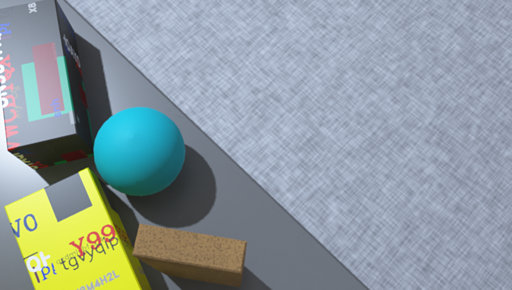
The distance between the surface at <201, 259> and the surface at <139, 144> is 9.9 cm.
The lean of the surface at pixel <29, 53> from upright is 90°.
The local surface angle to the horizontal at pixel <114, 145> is 23°.
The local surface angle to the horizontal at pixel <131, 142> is 9°.
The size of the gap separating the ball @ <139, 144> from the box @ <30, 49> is 0.8 cm.
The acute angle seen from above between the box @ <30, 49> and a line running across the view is 75°.
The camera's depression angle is 71°.
